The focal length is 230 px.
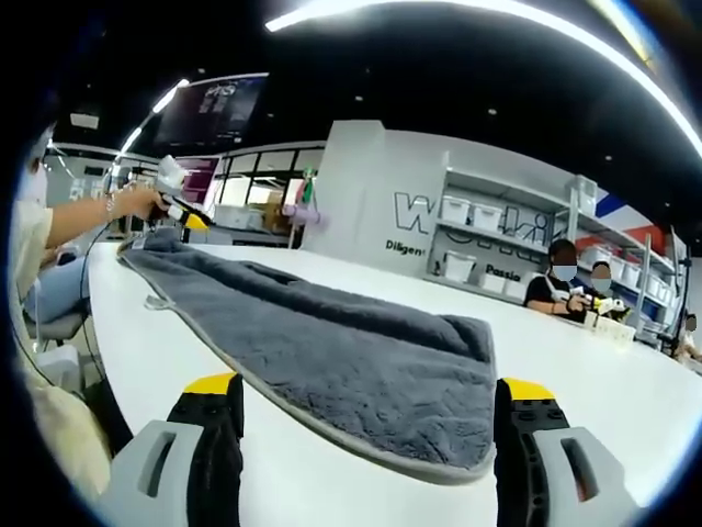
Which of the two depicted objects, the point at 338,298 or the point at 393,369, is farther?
the point at 338,298

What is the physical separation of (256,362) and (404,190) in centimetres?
295.7

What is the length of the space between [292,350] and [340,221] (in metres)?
2.901

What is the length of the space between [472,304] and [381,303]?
0.526m

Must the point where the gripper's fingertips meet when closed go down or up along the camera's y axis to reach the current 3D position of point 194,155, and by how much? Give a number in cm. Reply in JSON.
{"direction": "up", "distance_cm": 60.1}

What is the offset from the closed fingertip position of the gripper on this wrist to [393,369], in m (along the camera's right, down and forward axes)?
(0.015, 0.033, 0.077)

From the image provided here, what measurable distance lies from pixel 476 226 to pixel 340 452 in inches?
90.24

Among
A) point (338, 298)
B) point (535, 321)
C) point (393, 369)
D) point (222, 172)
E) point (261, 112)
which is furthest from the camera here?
point (222, 172)

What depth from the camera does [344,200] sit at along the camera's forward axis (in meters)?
2.951

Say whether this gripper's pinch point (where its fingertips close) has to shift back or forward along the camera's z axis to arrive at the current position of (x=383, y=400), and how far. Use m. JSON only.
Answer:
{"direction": "forward", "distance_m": 0.027}

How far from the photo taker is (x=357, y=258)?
9.923 feet

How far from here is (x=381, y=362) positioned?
0.215 metres

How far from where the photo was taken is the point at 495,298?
6.707 ft

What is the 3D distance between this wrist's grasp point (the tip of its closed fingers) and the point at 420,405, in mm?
60

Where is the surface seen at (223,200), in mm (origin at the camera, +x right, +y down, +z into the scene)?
(-3412, -1797, 4628)

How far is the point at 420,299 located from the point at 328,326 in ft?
1.316

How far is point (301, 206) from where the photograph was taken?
8.525 feet

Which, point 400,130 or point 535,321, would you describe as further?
point 400,130

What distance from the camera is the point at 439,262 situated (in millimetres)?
2467

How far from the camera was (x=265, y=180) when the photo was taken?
166.29 inches

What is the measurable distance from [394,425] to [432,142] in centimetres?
328.1

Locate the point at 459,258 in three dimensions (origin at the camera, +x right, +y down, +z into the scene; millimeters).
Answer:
(954, -167, 2225)

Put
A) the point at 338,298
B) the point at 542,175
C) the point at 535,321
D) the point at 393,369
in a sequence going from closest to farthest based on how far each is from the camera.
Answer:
the point at 393,369 < the point at 338,298 < the point at 535,321 < the point at 542,175

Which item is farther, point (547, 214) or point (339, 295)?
point (547, 214)

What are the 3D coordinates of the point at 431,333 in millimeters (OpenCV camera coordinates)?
(86, 75, 285)

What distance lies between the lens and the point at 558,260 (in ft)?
3.631

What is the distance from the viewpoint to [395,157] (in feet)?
9.247
